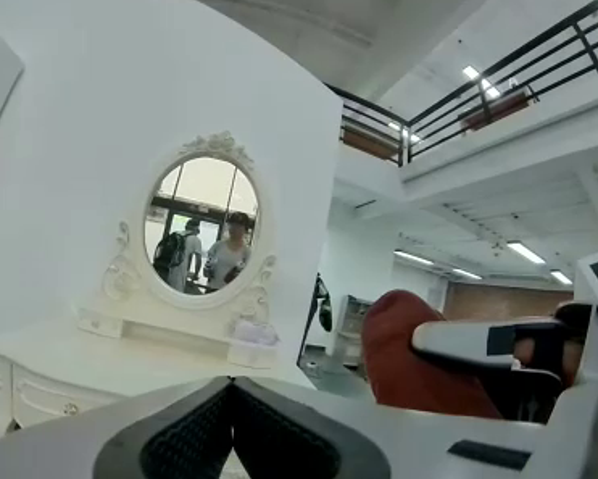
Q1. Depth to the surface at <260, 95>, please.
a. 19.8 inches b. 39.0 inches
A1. b

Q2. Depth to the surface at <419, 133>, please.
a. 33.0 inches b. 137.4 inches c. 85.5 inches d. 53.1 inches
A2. b

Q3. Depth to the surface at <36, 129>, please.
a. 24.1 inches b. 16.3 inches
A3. a

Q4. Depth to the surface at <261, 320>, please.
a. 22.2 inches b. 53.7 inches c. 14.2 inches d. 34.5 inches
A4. d

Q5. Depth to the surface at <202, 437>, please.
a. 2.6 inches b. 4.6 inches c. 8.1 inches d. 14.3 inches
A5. a

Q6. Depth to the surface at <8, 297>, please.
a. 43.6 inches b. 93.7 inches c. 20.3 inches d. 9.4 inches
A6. c

